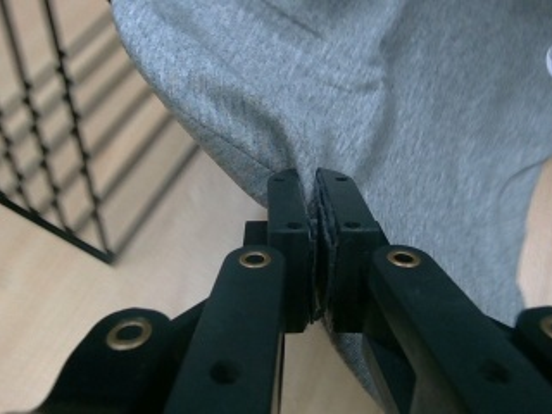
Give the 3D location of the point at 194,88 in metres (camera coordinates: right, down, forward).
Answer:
(-0.027, -0.038, 0.122)

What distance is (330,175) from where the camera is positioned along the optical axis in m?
0.120

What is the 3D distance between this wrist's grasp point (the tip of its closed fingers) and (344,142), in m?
0.056

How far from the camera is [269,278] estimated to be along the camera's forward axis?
7.1cm

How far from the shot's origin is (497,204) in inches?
7.67

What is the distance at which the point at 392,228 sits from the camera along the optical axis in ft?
0.562

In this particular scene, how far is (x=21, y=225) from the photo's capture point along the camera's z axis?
0.758 feet

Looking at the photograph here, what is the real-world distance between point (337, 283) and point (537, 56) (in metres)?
0.233

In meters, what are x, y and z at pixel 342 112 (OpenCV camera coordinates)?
(0.029, -0.040, 0.160)

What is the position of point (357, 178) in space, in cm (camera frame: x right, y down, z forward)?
(3.6, -1.2, 16.2)

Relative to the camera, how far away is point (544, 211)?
0.193 meters

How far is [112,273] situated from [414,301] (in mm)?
184

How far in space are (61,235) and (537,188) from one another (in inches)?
10.72

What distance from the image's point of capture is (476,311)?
0.196ft

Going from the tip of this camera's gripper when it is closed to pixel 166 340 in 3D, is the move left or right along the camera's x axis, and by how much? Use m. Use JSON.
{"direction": "left", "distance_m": 0.029}

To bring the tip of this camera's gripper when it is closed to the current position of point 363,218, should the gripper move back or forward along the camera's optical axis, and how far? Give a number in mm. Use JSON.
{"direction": "back", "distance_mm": 22}

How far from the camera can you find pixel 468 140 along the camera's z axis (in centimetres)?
20.0

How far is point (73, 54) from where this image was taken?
312 millimetres

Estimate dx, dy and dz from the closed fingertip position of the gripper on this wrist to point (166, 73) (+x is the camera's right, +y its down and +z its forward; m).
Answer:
(-0.046, -0.045, 0.009)

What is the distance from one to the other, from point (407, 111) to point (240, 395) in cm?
16.9

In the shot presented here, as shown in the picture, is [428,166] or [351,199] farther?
[428,166]

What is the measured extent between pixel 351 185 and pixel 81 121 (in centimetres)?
23.4

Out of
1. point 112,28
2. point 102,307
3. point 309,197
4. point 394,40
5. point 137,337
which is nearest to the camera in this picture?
point 137,337

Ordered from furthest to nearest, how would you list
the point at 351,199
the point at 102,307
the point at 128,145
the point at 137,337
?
the point at 128,145 > the point at 102,307 > the point at 351,199 > the point at 137,337

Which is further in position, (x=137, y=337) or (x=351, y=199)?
(x=351, y=199)

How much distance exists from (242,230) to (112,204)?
3.34 inches
